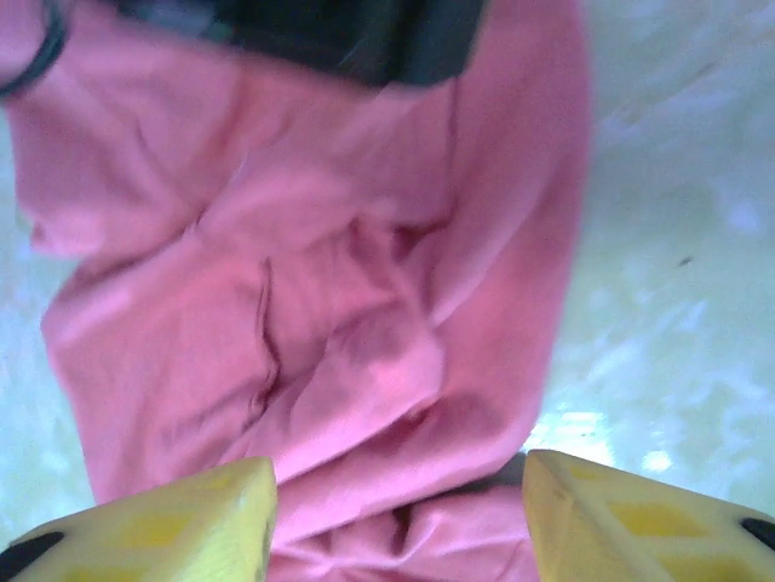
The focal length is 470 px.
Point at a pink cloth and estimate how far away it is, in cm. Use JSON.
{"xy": [319, 284], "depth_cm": 21.3}
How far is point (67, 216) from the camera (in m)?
0.199
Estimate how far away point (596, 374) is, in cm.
19.4
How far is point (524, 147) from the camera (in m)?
0.183
